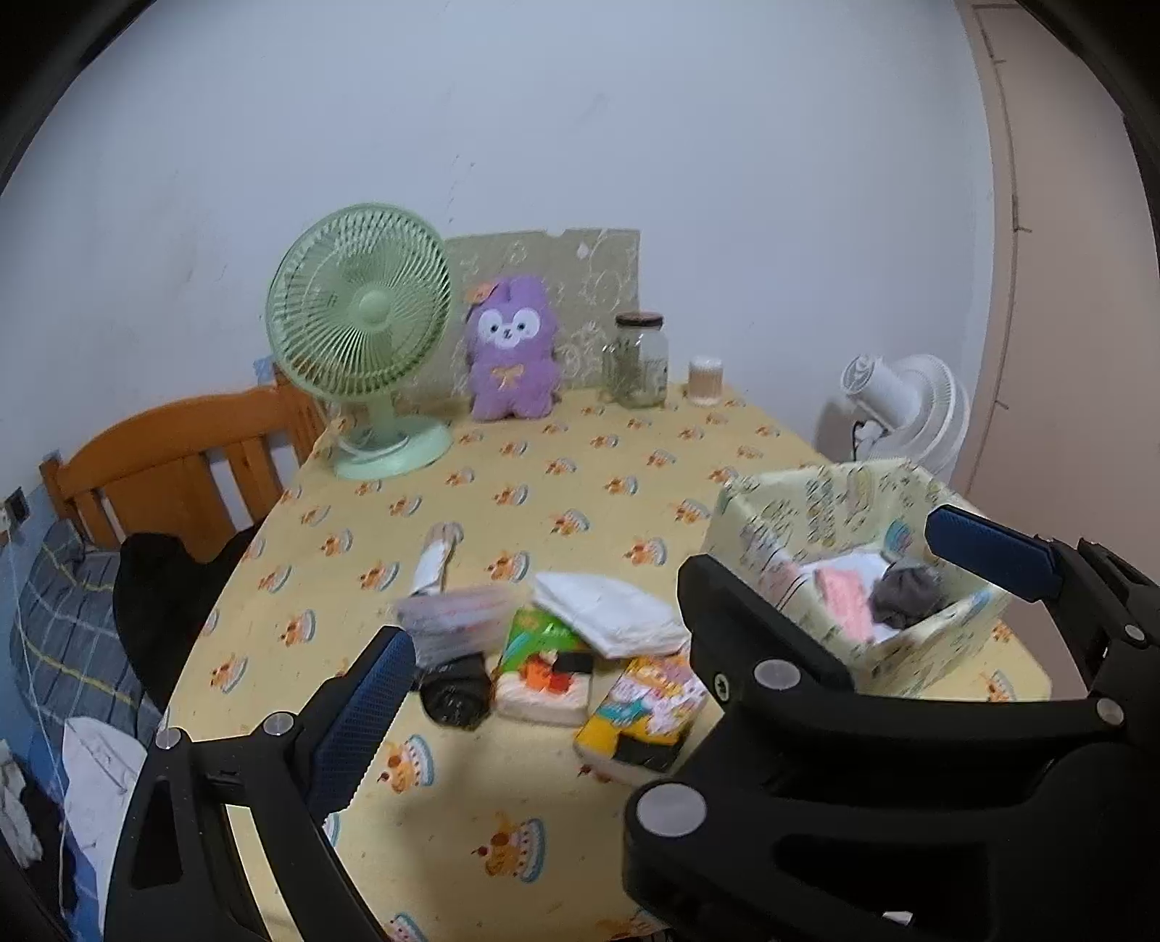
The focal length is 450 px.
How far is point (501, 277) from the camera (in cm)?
63.3
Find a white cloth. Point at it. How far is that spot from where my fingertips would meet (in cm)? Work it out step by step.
Where the fingertips would meet: at (584, 623), depth ≈ 13.1 cm
White cloth: at (614, 616), depth ≈ 25.4 cm
Ahead = object depth - fingertip depth = 25.4 - 13.1 = 12.3 cm
Right of the fingertips ≈ 1.7 cm
Down from the fingertips ≈ 2.9 cm
Straight-line distance = sqrt(ahead^2 + right^2 + down^2) = sqrt(12.3^2 + 1.7^2 + 2.9^2) = 12.8 cm
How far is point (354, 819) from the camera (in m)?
0.178
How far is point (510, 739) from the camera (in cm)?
23.4
